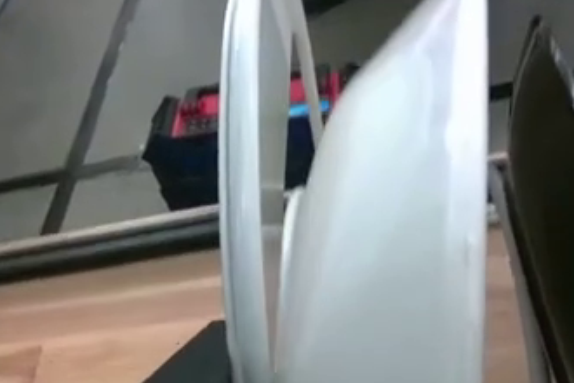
To get my fingers lined up with the plain white round plate seen at (392, 275), which way and how far do I move sideways?
Right: 0.010m.
up or down in the cam view to aim at the plain white round plate seen at (392, 275)
A. up
B. down
A
